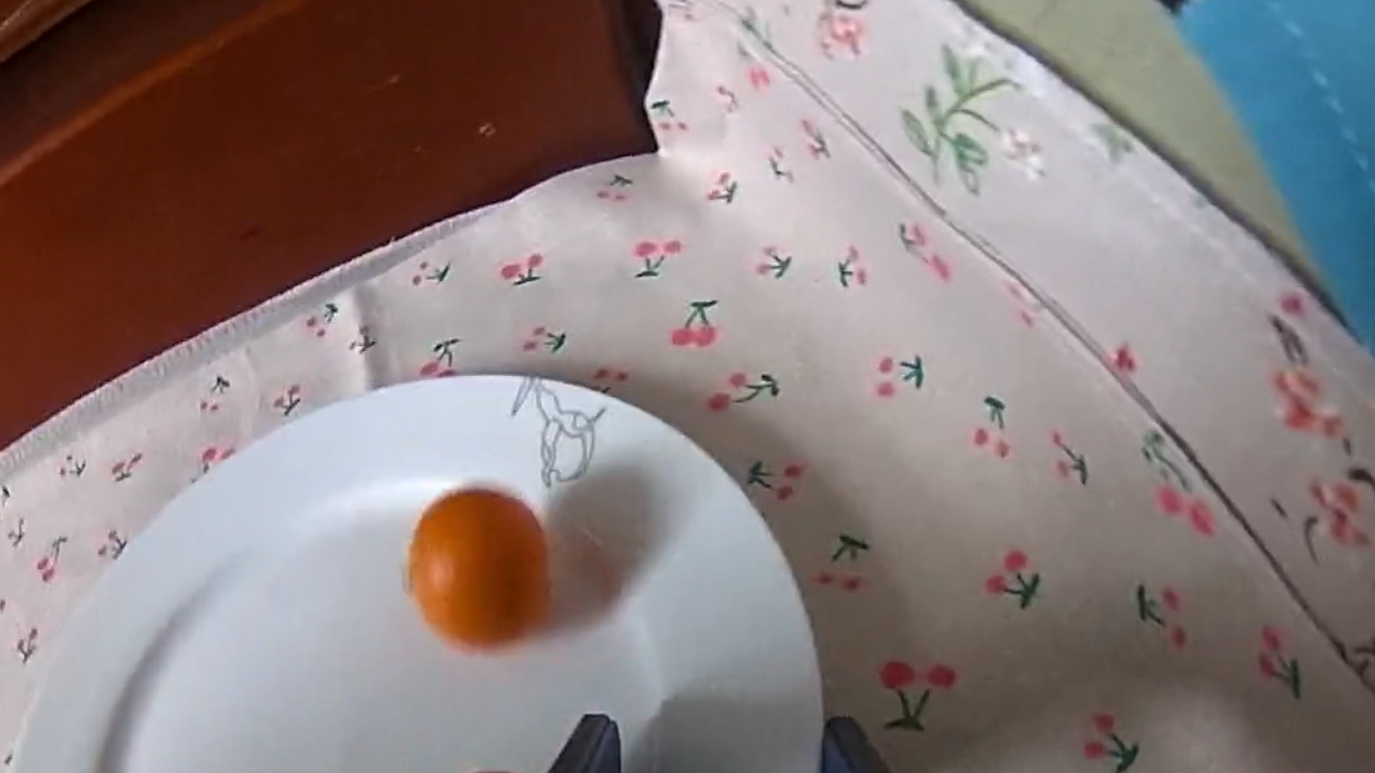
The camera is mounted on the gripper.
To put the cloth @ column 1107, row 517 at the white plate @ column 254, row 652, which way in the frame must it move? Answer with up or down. down
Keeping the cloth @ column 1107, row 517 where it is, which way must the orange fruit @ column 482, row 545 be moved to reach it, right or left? right
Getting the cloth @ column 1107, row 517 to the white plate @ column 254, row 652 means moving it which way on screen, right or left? left
